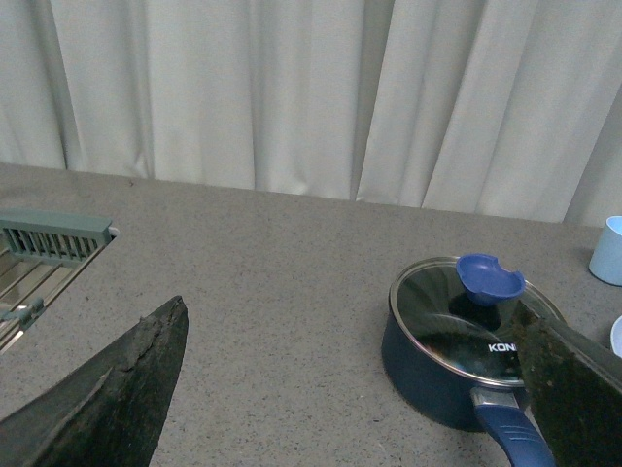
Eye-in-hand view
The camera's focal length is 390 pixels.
depth reading for the dark navy round saucepan @ x=428, y=375: 13.5 inches.
the surface at x=120, y=349 z distance from camera: 3.0 inches.
direct distance the surface at x=260, y=139–the surface at x=188, y=31: 8.1 inches.
real distance the dark navy round saucepan @ x=428, y=375 to the surface at x=120, y=349: 12.5 inches.
measured distance the surface at x=290, y=197 to the surface at x=396, y=224: 8.0 inches.
estimated depth of the surface at x=396, y=224: 26.8 inches.
depth of the surface at x=590, y=202: 28.3 inches.
